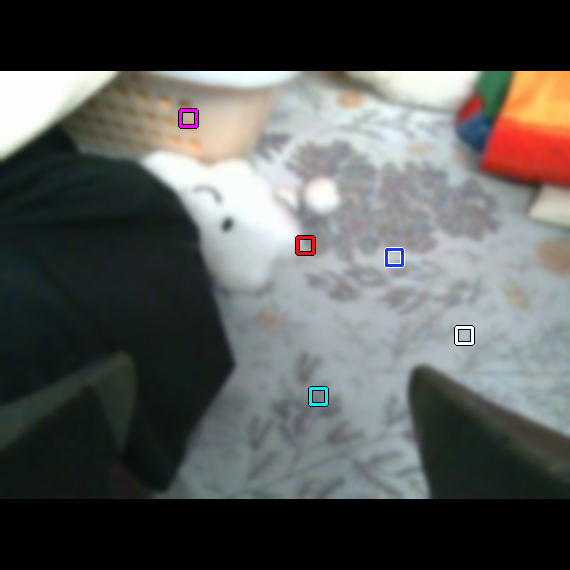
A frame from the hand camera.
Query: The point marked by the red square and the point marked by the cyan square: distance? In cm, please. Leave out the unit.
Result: 9.6
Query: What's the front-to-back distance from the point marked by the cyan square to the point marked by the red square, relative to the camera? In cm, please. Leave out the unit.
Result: 5.6
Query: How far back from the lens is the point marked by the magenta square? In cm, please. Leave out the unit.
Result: 24.6
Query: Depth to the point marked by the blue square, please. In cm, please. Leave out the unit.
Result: 29.8
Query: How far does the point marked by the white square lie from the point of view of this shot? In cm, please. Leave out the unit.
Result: 27.0
